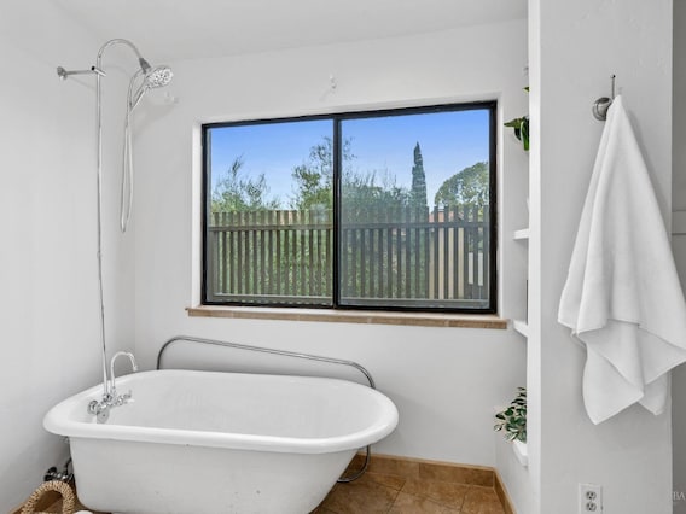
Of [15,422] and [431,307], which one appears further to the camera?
[431,307]

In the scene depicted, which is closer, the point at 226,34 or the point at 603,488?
the point at 603,488

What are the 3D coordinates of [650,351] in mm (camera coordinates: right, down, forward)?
(993, 307, 1331)

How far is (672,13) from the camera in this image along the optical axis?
4.78ft

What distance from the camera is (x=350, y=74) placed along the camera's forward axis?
232cm

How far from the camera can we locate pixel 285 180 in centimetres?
260

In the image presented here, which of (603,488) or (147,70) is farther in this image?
(147,70)

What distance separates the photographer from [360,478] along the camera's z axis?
218 cm

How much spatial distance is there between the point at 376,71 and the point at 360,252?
105 cm

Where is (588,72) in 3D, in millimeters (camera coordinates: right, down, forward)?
(863, -648, 1437)

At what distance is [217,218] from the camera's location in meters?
2.68

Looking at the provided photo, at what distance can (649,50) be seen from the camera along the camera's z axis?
1404mm

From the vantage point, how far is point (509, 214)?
2.14 metres

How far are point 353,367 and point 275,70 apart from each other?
1829 millimetres

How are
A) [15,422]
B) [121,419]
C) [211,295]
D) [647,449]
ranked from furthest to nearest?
[211,295], [121,419], [15,422], [647,449]

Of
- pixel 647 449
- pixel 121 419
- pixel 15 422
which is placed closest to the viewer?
pixel 647 449

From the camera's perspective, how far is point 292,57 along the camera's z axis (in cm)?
238

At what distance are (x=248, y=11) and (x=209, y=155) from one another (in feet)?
3.18

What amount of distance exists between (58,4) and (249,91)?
1010mm

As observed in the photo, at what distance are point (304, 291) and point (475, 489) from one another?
4.70 ft

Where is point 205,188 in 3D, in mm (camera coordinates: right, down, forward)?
(-934, -464, 2680)

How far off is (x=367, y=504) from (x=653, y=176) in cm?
184

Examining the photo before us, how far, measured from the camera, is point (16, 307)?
174cm
